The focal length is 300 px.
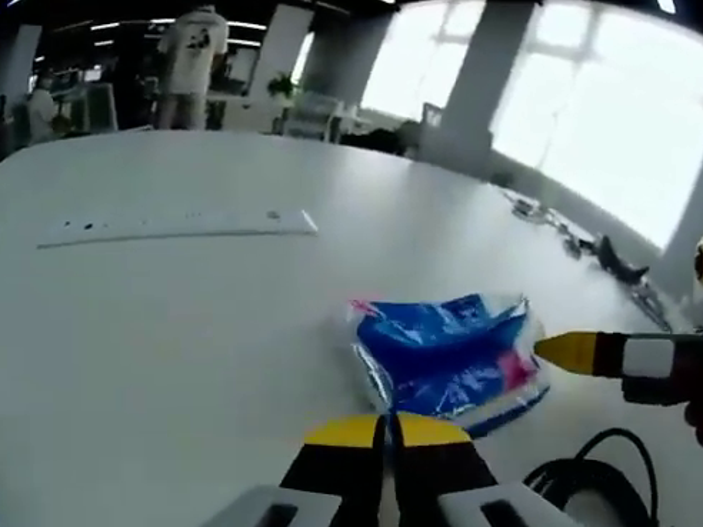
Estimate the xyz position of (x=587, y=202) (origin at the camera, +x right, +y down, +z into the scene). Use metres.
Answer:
(1.616, -0.465, 1.599)

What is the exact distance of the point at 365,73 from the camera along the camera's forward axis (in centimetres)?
384.1

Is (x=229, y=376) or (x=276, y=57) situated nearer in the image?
(x=229, y=376)

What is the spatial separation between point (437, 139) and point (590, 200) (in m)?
1.37

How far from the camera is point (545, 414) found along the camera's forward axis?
157mm

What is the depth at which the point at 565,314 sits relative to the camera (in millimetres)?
298

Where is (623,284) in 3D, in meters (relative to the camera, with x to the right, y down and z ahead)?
(0.719, 0.042, 0.562)

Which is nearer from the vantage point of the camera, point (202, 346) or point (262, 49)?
point (202, 346)

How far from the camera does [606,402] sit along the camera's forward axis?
174 mm

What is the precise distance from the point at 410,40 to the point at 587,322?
13.233 ft

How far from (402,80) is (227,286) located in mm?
3862

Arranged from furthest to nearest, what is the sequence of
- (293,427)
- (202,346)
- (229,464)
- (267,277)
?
(267,277), (202,346), (293,427), (229,464)

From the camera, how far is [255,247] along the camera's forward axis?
0.824ft

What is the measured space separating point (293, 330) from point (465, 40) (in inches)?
136.13

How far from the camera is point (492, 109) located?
7.377 feet

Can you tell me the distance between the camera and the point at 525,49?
183.3 centimetres

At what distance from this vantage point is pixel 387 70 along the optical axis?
343.5 centimetres

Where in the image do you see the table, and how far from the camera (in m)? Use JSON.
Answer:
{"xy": [150, 349], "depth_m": 0.134}
